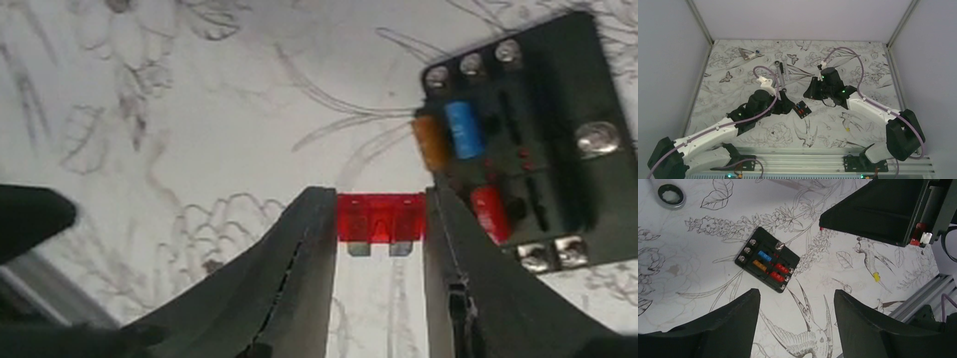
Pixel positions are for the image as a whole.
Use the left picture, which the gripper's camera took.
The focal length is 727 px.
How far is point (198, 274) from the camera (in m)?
0.382
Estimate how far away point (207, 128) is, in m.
0.362
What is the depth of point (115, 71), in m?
0.399
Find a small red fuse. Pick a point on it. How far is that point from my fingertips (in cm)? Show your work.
Where the fingertips would meet: pixel (359, 206), depth ≈ 14.9 cm
Small red fuse: pixel (382, 216), depth ≈ 15.1 cm
Forward = object depth − fingertip depth = 15.1 − 14.9 = 0.2 cm
Right of the fingertips ≈ 0.5 cm
Down from the fingertips ≈ 0.2 cm
Straight-line distance = √(forward² + right² + down²) = √(0.2² + 0.5² + 0.2²) = 0.6 cm
